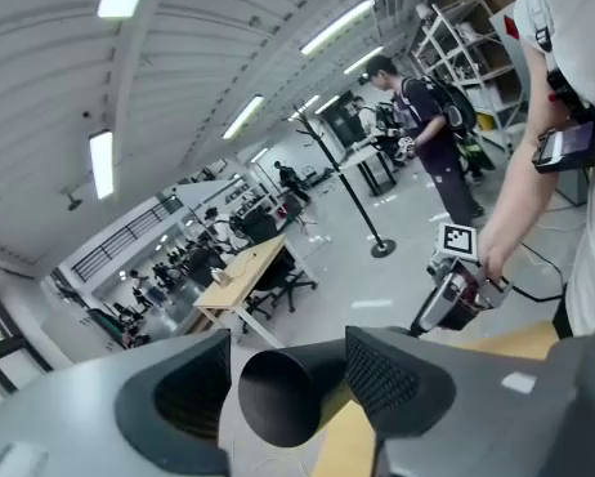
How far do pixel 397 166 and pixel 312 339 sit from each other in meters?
4.077

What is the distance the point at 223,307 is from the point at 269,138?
4986 mm

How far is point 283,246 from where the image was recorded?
85.25 inches

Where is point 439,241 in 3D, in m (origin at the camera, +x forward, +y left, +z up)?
(0.290, -0.239, -0.006)

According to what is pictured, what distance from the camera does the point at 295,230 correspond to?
14.990 feet

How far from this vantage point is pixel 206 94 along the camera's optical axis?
2.237 m

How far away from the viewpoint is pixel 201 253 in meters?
2.402

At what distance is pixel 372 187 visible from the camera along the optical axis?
3.611 metres

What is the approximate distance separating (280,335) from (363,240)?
5.336 feet

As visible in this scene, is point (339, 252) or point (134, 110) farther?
point (339, 252)

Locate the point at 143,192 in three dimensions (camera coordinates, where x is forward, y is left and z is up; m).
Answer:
(3.183, 3.053, 0.908)

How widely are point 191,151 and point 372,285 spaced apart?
4150mm

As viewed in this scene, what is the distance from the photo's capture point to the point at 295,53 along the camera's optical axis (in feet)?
8.460

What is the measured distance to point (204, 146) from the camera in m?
3.422

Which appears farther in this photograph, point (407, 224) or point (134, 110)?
point (407, 224)

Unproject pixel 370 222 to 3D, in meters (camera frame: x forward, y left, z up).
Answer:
(1.987, -0.766, 0.168)

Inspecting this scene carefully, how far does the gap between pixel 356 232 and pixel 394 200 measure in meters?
0.885

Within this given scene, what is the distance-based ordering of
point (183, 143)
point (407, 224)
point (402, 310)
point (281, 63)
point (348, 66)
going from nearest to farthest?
point (402, 310)
point (407, 224)
point (281, 63)
point (183, 143)
point (348, 66)

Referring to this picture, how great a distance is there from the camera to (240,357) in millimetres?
2010

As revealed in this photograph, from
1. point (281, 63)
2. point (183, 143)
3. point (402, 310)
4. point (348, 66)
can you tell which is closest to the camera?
point (402, 310)

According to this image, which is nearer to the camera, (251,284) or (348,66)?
(251,284)

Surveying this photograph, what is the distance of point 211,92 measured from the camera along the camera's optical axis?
2.265m

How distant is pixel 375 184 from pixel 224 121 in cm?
307.0
